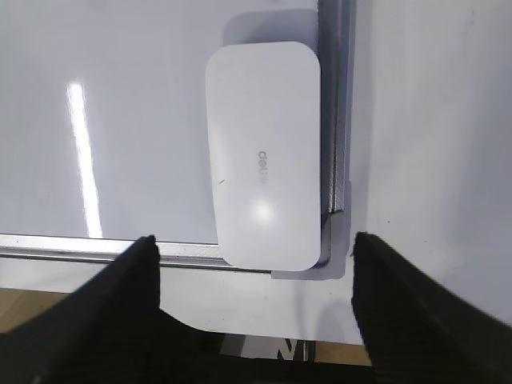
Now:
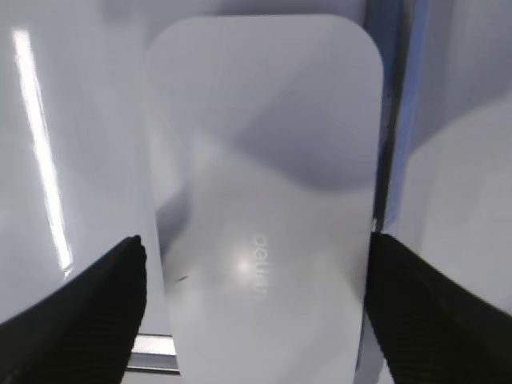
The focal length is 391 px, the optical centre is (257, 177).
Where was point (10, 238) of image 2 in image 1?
[119, 182]
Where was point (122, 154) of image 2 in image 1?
[189, 127]
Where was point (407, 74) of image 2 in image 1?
[347, 76]
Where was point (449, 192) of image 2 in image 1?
[382, 148]
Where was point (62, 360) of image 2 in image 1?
on the gripper
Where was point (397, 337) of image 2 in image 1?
on the gripper
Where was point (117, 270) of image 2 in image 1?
on the gripper
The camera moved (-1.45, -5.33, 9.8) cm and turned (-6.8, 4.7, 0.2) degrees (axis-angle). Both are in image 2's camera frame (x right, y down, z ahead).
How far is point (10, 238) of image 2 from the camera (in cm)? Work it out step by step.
Match in image 1: (119, 182)
Lens distortion: small
Without the rotation = (119, 182) rotated by (6.8, -4.7, -0.2) degrees = (81, 135)
Disparity in y = 135 - 238 = -103 px
Pixels from centre = 135 - 177 = -42 px
Depth = (focal length · move down - pixels from centre · move ahead) / disparity = (391 · (-5.33) - (-42) · 9.8) / (-103) = (-2084.03 - (-411.6)) / (-103) = -1672.43 / (-103) = 16.2 cm
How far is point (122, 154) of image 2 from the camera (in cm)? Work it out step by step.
Match in image 1: (189, 127)
Lens distortion: small
Without the rotation = (189, 127) rotated by (6.8, -4.7, -0.2) degrees = (153, 78)
Disparity in y = 78 - 154 = -76 px
Pixels from centre = 78 - 177 = -99 px
Depth = (focal length · move down - pixels from centre · move ahead) / disparity = (391 · (-5.33) - (-99) · 9.8) / (-76) = (-2084.03 - (-970.2)) / (-76) = -1113.83 / (-76) = 14.7 cm
